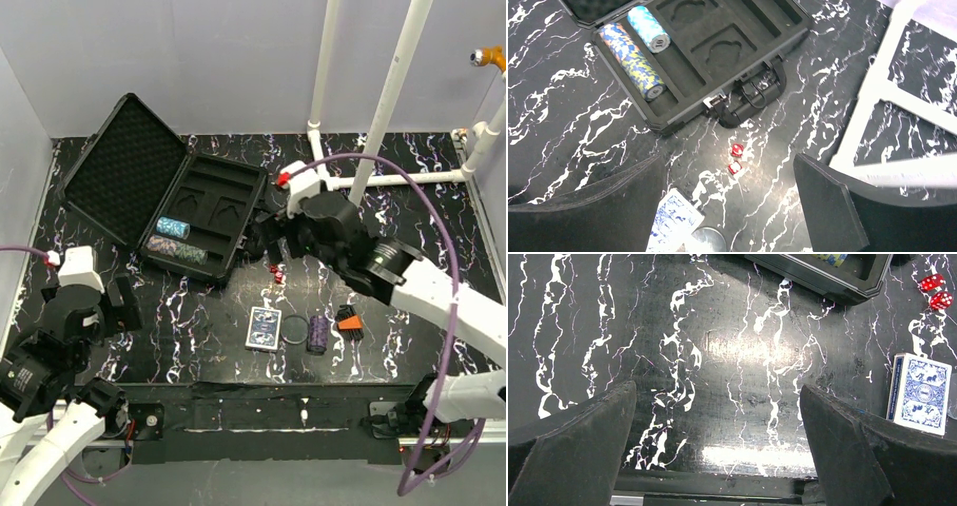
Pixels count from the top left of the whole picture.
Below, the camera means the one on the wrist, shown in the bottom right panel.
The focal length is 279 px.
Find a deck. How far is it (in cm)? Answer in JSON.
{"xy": [921, 392], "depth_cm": 34.4}
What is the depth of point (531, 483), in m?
0.07
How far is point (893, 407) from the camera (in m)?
0.34
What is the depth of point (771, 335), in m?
0.35
